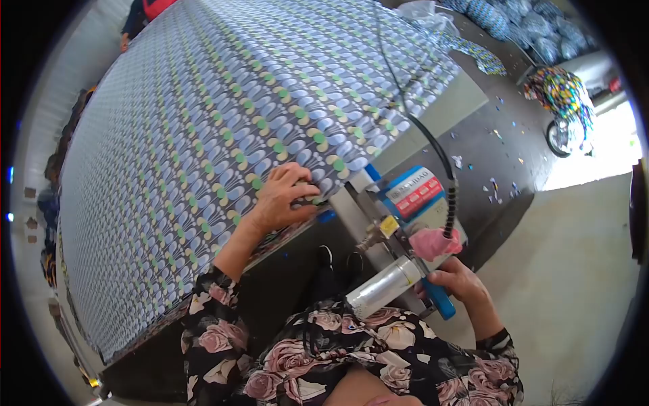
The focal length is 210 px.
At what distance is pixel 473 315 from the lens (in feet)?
0.900

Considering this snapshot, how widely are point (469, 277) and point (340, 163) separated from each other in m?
0.313

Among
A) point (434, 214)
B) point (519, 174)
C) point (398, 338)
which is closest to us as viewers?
point (398, 338)

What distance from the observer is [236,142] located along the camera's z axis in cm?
40.4

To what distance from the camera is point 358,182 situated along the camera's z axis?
0.381m

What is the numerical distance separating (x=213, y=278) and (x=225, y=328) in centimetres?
8.9

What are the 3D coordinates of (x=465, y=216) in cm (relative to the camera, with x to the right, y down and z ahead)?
(89.9, 3.3, 115.9)

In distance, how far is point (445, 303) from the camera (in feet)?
0.918

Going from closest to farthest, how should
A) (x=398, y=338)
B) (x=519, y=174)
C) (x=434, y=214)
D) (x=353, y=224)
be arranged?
(x=398, y=338) < (x=434, y=214) < (x=353, y=224) < (x=519, y=174)

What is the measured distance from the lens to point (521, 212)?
1062 millimetres

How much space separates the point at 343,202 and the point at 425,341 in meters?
0.274

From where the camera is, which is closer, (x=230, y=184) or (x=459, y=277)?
(x=459, y=277)

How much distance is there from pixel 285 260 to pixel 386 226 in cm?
112.1

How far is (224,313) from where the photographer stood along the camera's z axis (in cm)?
28.5

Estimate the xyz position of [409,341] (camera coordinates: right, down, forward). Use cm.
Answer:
(10.6, 17.1, 22.0)

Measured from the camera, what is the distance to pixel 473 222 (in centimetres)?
115.6

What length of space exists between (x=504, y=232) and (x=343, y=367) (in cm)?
150.1

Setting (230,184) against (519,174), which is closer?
(230,184)

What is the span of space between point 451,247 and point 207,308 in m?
0.355

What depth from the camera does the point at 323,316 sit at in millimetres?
266

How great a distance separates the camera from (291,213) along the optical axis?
14.00 inches

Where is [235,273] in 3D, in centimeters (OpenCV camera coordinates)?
(-15.8, 10.5, 31.6)
